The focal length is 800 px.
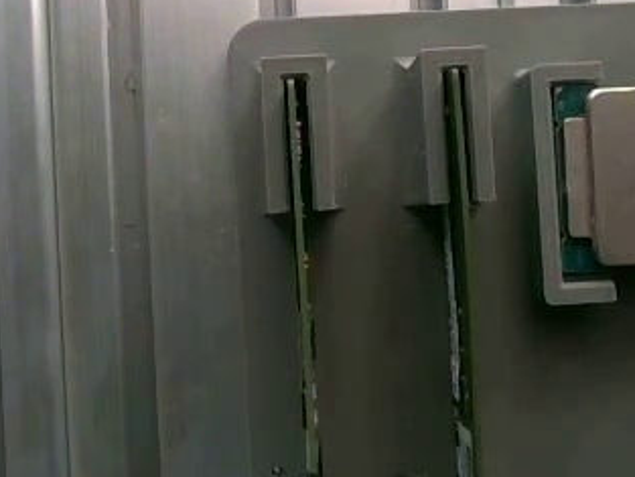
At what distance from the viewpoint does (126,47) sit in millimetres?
207

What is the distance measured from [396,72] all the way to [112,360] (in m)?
0.104

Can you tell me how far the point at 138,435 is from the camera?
0.685ft

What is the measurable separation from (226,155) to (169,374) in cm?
5.8

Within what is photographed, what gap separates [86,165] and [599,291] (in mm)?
132

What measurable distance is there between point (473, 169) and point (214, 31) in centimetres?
7.7

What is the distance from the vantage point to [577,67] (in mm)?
192

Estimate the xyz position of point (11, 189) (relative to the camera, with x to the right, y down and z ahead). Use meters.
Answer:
(-0.079, -0.013, 0.206)

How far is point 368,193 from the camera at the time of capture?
20.2 centimetres

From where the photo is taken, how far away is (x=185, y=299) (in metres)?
0.206

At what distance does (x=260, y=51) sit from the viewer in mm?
202

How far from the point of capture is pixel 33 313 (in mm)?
207

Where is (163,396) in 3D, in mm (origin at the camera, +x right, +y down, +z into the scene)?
(-39, 40, 206)

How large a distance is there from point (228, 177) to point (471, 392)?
8.0cm

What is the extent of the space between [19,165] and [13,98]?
18 mm

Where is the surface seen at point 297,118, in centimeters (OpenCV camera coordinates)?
(-0.5, -2.7, 18.0)

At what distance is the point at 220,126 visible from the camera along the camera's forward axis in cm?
20.5

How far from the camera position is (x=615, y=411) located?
20.5 centimetres
